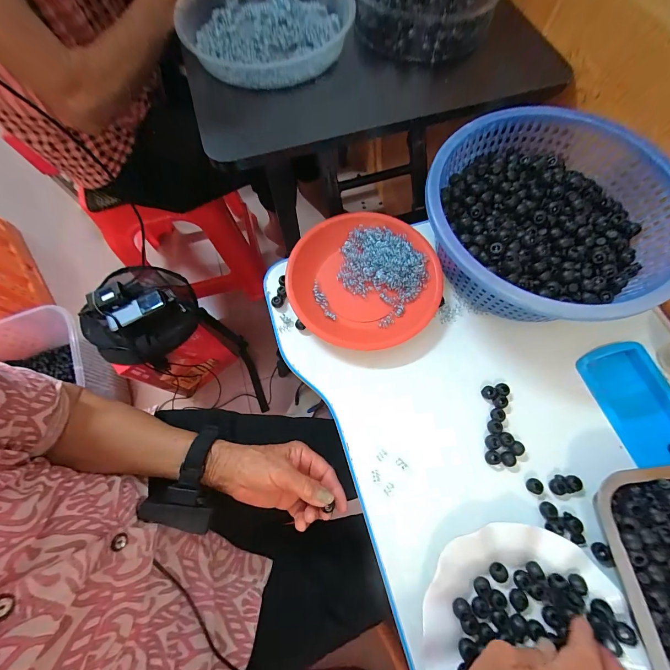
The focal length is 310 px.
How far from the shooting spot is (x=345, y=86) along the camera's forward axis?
41.7cm

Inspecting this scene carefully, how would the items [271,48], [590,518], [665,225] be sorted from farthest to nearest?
[271,48] > [665,225] > [590,518]

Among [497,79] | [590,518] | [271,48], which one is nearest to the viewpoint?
[590,518]

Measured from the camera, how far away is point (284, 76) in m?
0.392

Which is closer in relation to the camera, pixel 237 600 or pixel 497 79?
pixel 237 600

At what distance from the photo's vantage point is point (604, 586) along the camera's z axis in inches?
11.18

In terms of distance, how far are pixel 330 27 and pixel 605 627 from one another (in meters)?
0.779

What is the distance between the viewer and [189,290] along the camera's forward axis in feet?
2.553

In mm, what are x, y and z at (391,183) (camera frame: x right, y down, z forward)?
(238, -639, 1303)

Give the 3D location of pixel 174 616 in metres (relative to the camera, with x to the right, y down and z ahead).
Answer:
(-0.164, 0.287, 0.316)

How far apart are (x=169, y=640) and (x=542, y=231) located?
596 mm

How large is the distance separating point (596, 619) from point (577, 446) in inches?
5.95

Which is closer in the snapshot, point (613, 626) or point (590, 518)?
point (613, 626)

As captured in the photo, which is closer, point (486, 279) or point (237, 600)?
point (486, 279)

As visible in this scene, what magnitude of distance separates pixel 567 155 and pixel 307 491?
0.539 metres

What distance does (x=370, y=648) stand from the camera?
29.58 inches

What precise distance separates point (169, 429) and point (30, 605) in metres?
0.171

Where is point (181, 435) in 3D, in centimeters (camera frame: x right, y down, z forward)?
(-18.1, 11.8, 36.5)

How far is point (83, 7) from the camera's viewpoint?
465mm

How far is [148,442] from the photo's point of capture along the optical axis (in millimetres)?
351

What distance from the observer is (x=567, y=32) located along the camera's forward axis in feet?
1.444

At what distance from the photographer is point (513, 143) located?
41.5 cm

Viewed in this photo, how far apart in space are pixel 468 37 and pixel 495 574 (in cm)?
64.9
